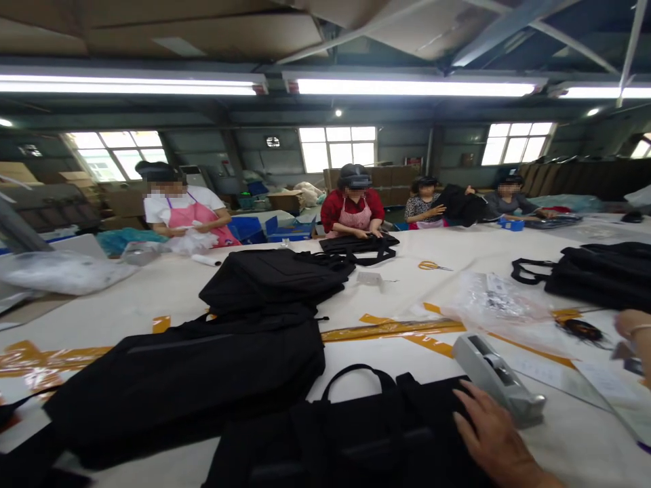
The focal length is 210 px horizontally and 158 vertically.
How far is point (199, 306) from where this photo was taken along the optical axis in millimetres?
1059

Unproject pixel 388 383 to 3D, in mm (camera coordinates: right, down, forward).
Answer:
(153, 448, 487)

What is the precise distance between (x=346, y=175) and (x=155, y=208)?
1.454 m

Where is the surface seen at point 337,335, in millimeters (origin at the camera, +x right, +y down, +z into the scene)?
(41, 408, 708)

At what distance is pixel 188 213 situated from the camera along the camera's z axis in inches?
65.29

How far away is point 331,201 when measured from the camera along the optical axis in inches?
57.95

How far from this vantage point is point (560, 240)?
1331 mm

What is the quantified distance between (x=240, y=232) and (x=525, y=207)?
342.0cm

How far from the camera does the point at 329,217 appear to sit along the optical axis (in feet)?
4.884

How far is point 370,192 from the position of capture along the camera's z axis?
4.801 ft

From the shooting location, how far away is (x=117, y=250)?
3722mm

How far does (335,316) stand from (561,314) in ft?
2.794

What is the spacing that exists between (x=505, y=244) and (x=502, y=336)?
3.511 feet

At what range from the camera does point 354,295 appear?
35.95 inches

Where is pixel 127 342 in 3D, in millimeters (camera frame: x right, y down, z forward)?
(-581, 389, 715)

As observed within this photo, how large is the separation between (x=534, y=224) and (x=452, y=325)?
1823 mm

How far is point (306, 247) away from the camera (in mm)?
1545
